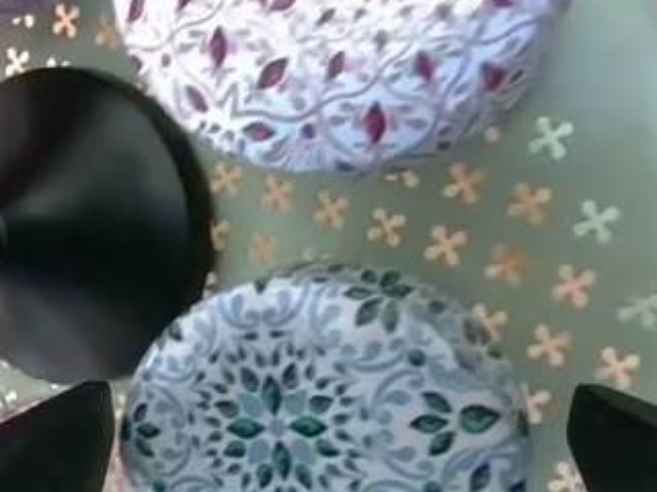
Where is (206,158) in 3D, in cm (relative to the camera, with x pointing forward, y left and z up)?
(13.4, 2.5, 1.7)

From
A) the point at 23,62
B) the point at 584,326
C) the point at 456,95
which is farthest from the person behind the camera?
the point at 23,62

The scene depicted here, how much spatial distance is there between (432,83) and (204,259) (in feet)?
0.220

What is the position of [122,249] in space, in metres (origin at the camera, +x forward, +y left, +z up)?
(0.126, 0.040, -0.001)

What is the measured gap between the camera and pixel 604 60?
112 millimetres

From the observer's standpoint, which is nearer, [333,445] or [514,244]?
[333,445]

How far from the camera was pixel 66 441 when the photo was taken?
0.085 m

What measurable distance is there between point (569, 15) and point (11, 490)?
4.24 inches

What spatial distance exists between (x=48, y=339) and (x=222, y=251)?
0.133 feet

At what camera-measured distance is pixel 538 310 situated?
11.8 centimetres

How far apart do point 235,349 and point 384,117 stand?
3.6 cm

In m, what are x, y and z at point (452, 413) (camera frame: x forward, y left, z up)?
(0.084, -0.016, -0.021)

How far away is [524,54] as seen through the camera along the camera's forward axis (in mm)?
82

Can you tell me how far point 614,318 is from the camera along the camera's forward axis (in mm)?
114

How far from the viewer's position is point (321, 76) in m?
0.084

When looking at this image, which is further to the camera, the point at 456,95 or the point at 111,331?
the point at 111,331

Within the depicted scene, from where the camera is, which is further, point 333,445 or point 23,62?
point 23,62

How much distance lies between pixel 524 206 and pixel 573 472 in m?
0.048

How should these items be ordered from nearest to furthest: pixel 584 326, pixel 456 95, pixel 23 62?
1. pixel 456 95
2. pixel 584 326
3. pixel 23 62

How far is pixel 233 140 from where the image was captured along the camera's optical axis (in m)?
0.090

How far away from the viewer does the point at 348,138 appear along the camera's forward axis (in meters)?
0.085

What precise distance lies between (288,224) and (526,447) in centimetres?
6.2

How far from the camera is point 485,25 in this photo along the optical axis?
0.079 meters
